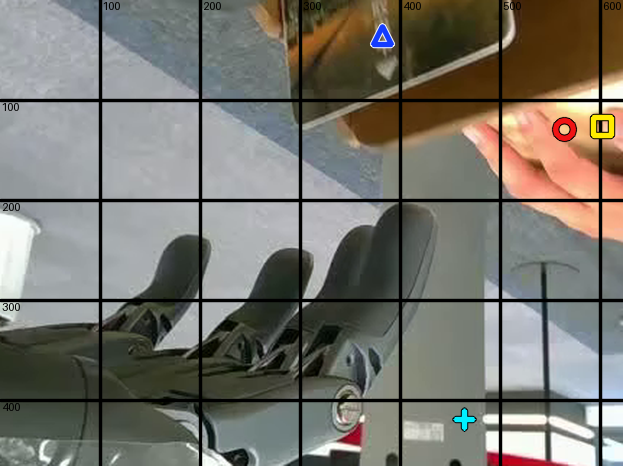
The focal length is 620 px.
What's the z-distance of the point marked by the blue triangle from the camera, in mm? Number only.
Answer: 127
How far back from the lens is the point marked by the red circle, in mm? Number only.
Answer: 373
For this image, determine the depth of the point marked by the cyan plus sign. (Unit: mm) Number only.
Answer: 1034
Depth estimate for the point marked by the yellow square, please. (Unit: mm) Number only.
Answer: 355
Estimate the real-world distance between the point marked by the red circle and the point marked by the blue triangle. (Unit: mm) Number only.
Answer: 284
